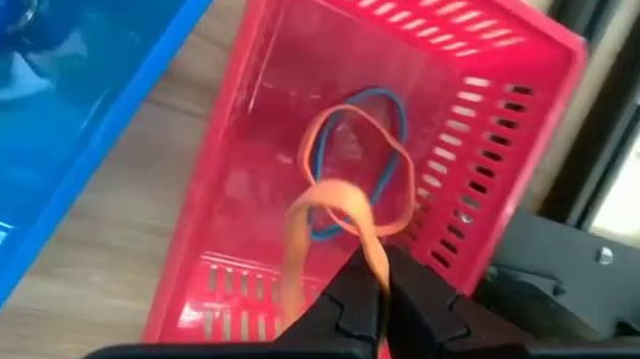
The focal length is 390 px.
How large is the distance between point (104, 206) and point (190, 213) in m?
0.07

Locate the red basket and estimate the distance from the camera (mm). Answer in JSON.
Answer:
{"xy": [484, 117], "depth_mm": 167}

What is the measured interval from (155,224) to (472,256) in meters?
0.14

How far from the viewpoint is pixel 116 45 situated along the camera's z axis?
0.491 ft

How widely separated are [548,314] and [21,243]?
197mm

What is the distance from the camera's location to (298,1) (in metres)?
0.16

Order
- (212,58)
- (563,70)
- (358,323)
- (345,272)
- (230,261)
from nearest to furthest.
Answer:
(358,323), (345,272), (563,70), (212,58), (230,261)

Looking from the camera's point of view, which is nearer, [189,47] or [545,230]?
[189,47]

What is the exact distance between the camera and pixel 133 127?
0.528ft

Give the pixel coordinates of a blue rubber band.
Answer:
(369,100)

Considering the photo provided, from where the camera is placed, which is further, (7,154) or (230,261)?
(230,261)

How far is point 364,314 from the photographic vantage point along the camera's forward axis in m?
0.07

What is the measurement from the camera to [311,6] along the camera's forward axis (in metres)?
0.16

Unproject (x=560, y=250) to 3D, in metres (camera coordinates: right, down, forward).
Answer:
(0.134, 0.040, 0.206)

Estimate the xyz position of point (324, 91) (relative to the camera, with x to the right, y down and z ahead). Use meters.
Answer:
(0.002, -0.038, 0.172)

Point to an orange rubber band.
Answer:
[339,215]

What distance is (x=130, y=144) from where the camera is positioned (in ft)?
0.53

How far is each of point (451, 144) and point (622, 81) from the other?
109 millimetres

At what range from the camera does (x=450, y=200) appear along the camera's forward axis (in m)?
0.17

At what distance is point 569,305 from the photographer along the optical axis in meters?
0.22
